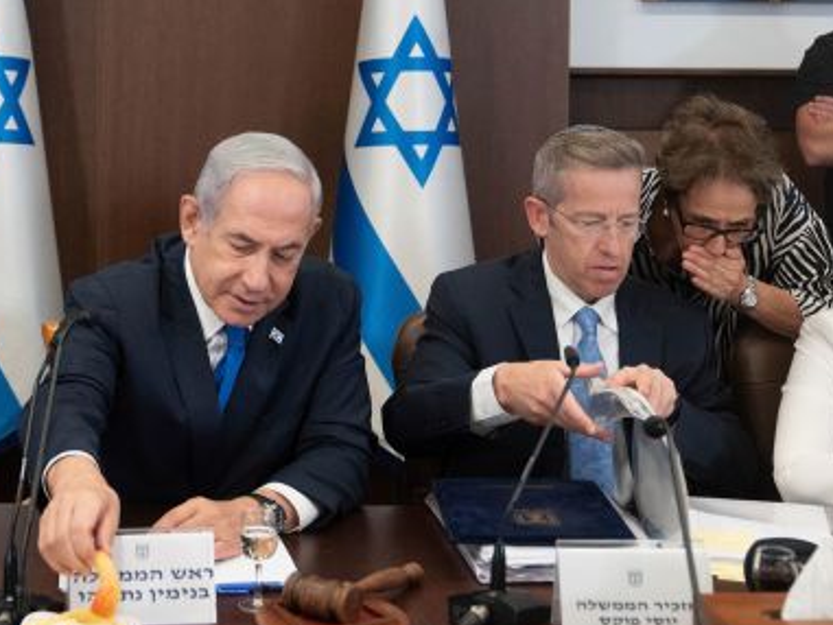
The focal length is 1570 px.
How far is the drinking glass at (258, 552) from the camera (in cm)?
188.2
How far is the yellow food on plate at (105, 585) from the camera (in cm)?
158.4
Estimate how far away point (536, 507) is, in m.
2.13
